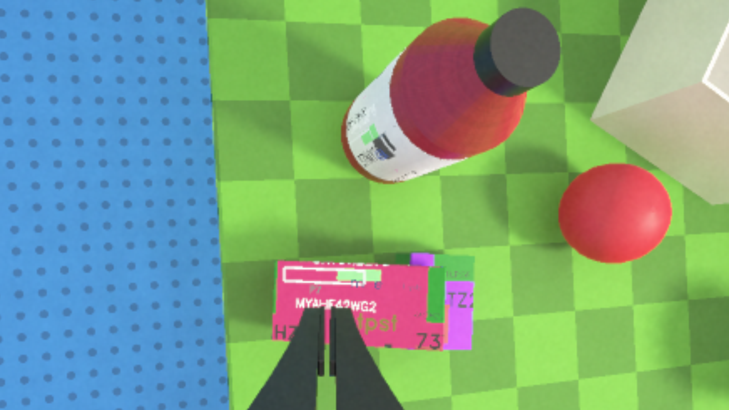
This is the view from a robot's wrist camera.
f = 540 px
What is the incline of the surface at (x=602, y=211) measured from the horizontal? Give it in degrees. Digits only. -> 51
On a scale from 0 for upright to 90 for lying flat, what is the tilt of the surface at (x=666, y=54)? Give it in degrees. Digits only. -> 0
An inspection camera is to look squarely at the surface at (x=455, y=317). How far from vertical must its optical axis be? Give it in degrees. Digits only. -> 0
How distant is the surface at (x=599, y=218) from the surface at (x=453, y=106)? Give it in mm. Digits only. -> 160
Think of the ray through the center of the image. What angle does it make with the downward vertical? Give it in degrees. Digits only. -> 18
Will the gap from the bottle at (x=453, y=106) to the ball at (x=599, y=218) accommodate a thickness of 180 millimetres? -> no
